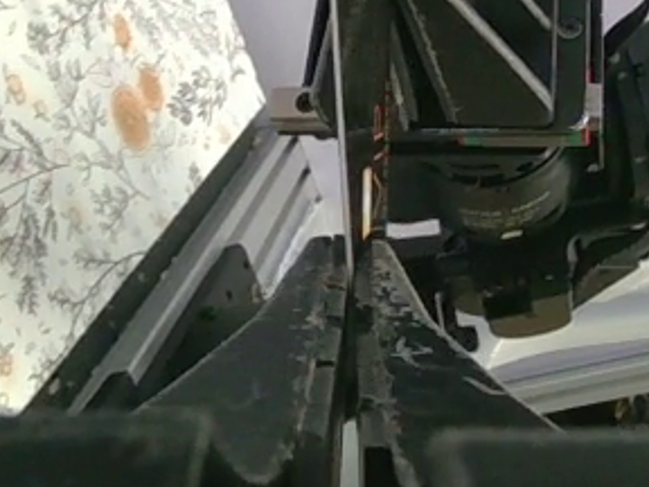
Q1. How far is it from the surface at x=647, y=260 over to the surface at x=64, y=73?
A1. approx. 30.0 centimetres

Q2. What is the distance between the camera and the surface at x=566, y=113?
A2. approx. 21.1 centimetres

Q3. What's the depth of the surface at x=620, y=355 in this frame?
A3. approx. 83.9 centimetres

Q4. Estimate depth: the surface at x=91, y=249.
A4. approx. 48.5 centimetres

